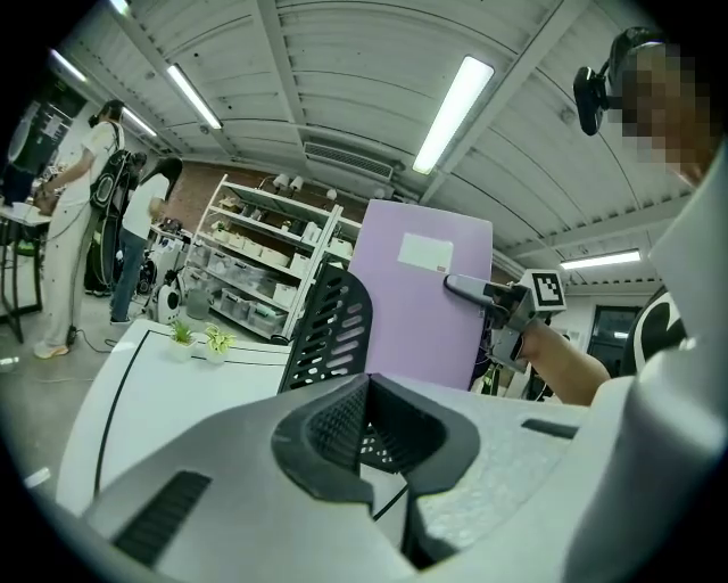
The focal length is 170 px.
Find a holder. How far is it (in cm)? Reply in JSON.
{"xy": [330, 330], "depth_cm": 27.9}
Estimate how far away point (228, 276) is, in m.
1.990
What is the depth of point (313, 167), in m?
2.341
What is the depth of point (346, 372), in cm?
26.6
